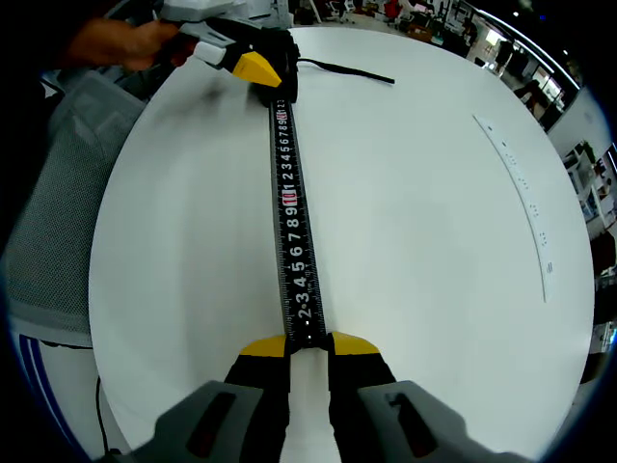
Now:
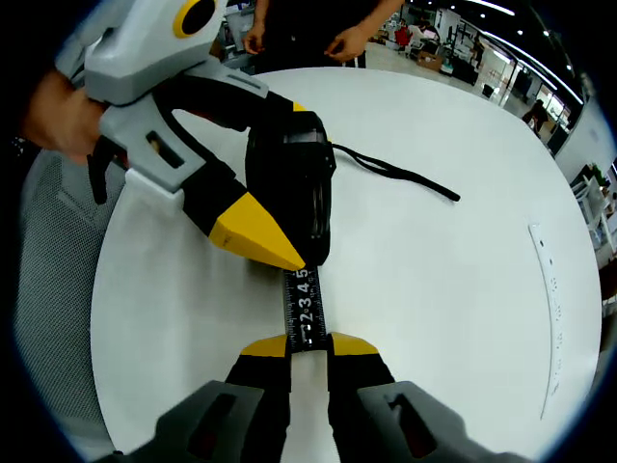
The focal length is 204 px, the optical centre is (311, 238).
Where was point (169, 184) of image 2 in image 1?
[220, 45]
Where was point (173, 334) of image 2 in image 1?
[186, 153]
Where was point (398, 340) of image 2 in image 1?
[348, 131]
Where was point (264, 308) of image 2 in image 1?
[256, 121]
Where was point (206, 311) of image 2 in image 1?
[216, 132]
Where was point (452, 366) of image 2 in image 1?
[400, 156]
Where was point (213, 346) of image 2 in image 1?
[217, 148]
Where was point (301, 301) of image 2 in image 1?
moved
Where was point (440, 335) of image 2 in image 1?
[382, 135]
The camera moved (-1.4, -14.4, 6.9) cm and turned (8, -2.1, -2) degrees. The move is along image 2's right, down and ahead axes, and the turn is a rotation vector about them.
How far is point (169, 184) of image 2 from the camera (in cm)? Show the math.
Same point in image 1: (220, 45)
Lens distortion: too large to triangulate
Depth by eye ≈ 6.8 cm
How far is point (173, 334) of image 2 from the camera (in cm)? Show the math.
Same point in image 1: (186, 153)
Lens distortion: too large to triangulate
Depth by eye ≈ 12.0 cm
